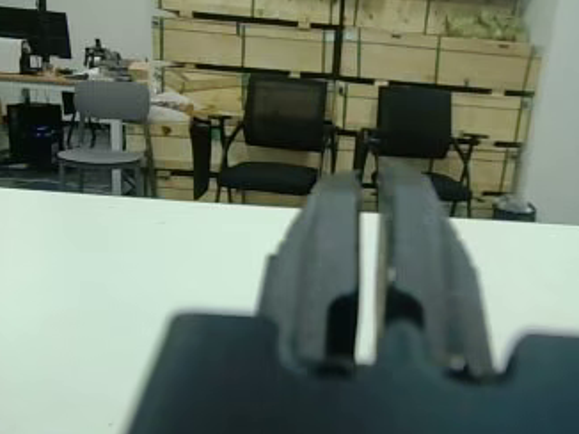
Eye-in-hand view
How much is the distance from the spot at [132, 18] to the spot at [404, 24]?
A) 269 cm
B) 557 cm
A
Depth to the spot at [245, 159], please.
A) 465 cm
B) 297 cm
B
Estimate the distance that separates the spot at [245, 159] and the spot at [494, 72].
A) 233 cm
B) 141 cm
C) 642 cm
D) 387 cm
B
I need to know: is the spot at [132, 18] nearer the camera than the spot at [459, 98] is?
A) No
B) Yes
A
In terms of distance to the camera, which is greater: the spot at [111, 36] or the spot at [404, 24]?
A) the spot at [111, 36]
B) the spot at [404, 24]
A
Give me the range from the camera to the spot at [549, 278].
A) 186 cm
B) 94 cm
C) 367 cm
D) 48 cm
D
Estimate the true distance between the spot at [459, 98] and the spot at [549, 278].
A) 239 cm
B) 877 cm
C) 1681 cm
D) 457 cm
A
